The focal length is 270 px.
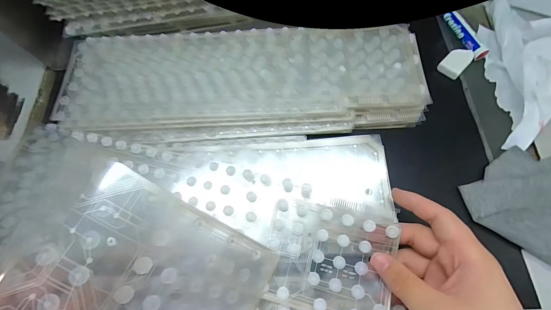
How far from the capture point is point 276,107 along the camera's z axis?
286 millimetres

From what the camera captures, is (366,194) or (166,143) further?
(166,143)

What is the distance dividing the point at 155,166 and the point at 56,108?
5.72 inches

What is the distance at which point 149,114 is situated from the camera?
29.9 centimetres

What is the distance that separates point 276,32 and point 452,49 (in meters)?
0.218

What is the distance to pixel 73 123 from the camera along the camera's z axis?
1.023 ft

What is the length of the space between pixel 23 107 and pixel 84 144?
14.1 centimetres

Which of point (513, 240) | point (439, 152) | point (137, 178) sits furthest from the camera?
point (439, 152)

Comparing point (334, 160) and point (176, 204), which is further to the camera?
point (334, 160)

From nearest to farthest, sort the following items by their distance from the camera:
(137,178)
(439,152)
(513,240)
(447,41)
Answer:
(137,178), (513,240), (439,152), (447,41)

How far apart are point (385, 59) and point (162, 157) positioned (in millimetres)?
271

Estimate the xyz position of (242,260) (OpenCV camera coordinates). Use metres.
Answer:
(-0.027, 0.087, 0.220)

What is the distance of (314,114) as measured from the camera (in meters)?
0.283

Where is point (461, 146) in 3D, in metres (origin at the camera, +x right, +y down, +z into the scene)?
(0.207, -0.010, 0.296)

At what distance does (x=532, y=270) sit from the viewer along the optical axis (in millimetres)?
246

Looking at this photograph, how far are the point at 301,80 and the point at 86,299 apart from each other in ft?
0.852

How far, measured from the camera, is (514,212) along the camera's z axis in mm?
255

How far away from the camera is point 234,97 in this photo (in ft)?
0.975

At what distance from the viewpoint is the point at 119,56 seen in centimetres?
33.2

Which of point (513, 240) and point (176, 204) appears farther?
point (513, 240)

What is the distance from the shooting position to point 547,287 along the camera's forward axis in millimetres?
241

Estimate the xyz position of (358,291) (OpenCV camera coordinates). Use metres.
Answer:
(0.071, 0.116, 0.227)

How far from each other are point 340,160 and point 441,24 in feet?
0.787
